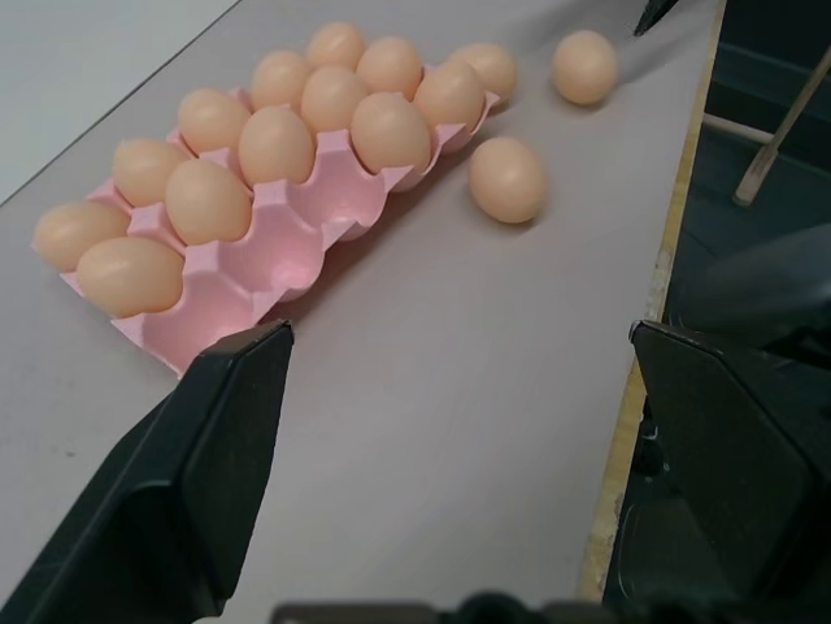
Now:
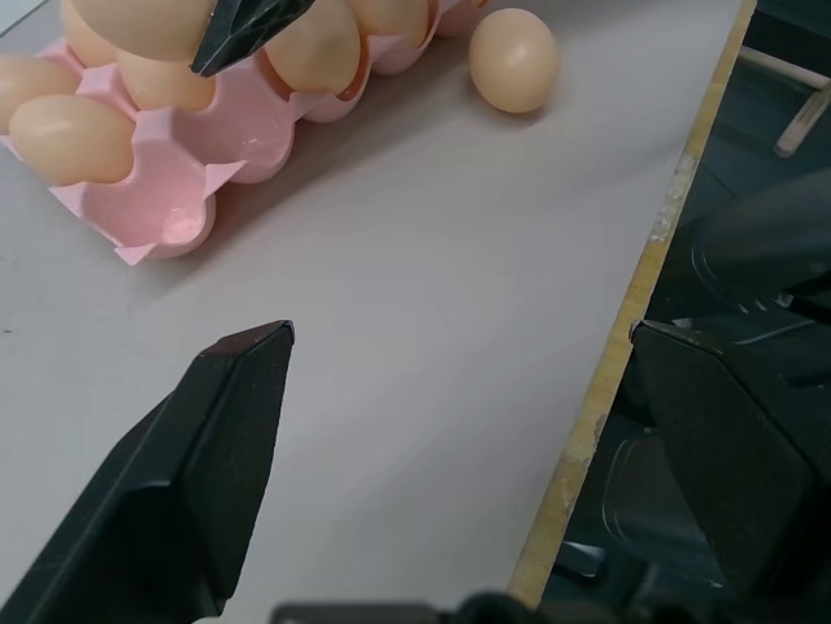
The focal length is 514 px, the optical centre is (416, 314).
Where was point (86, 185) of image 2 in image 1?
[144, 316]
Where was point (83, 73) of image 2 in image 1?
[132, 213]
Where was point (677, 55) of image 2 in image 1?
[644, 161]
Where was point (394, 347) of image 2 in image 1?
[429, 445]
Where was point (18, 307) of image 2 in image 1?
[79, 428]
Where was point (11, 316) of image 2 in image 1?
[73, 438]
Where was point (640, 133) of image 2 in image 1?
[621, 233]
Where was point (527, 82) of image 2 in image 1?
[522, 199]
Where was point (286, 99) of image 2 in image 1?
[317, 229]
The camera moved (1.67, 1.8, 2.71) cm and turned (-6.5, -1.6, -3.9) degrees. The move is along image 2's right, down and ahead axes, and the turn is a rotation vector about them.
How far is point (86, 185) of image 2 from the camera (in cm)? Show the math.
Match in image 1: (144, 316)
Lens distortion: small
With the camera's turn undone = (144, 316) rotated by (6.5, 1.6, 3.9) degrees = (162, 240)
Parallax in x = 162 - 86 = 76 px
Pixels from centre = 162 - 416 = -254 px
Depth = (focal length × move right - pixels from centre × move ahead) / parallax = (514 × 1.67 - (-254) × 2.71) / 76 = (858.38 - (-688.34)) / 76 = 1546.72 / 76 = 20.4 cm
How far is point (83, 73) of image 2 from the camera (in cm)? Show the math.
Match in image 1: (132, 213)
Lens distortion: small
With the camera's turn undone = (132, 213) rotated by (6.5, 1.6, 3.9) degrees = (152, 134)
Parallax in x = 152 - 83 = 69 px
Pixels from centre = 152 - 416 = -264 px
Depth = (focal length × move right - pixels from centre × move ahead) / parallax = (514 × 1.67 - (-264) × 2.71) / 69 = (858.38 - (-715.44)) / 69 = 1573.82 / 69 = 22.8 cm
